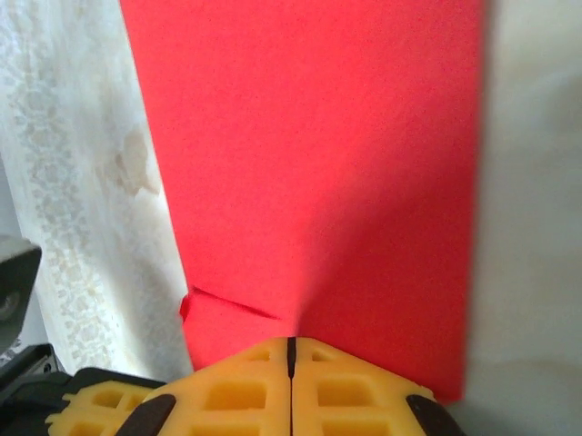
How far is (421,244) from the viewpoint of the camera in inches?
2.45

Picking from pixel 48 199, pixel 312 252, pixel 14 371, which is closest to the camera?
pixel 312 252

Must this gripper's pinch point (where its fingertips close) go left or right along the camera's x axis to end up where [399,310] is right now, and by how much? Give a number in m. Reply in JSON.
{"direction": "right", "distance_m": 0.020}

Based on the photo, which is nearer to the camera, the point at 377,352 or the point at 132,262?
the point at 377,352

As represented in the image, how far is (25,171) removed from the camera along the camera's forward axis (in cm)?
38.6

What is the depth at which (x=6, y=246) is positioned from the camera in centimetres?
11.7

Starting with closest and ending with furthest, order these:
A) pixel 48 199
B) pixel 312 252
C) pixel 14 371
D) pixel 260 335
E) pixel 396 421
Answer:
pixel 396 421
pixel 312 252
pixel 260 335
pixel 14 371
pixel 48 199

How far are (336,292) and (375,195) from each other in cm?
2.5

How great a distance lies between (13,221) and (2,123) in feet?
0.61

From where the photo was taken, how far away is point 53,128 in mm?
249

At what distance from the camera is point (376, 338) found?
7.4 centimetres

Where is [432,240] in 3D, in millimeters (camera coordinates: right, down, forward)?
(24, 3, 61)

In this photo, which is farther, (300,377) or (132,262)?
(132,262)

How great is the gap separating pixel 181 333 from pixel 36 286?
0.52 metres

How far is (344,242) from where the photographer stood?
0.07m

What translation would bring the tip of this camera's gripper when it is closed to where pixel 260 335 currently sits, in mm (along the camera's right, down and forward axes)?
(-10, -2, 12)

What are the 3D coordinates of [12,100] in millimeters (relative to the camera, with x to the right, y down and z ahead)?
(-273, -119, 346)

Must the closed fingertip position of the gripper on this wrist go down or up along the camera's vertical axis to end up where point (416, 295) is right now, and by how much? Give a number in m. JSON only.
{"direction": "up", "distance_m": 0.022}

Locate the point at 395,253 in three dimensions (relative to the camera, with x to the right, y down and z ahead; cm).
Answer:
(1.9, 0.6, 6.6)

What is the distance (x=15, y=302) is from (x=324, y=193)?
0.12 meters

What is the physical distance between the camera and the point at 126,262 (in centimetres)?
19.0

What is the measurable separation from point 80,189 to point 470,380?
0.24 metres

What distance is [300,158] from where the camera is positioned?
77 millimetres

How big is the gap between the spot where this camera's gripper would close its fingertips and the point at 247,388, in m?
0.03

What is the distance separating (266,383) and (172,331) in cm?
10.8

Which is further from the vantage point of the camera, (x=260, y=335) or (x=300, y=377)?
(x=260, y=335)

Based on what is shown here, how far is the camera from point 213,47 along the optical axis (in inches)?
3.46
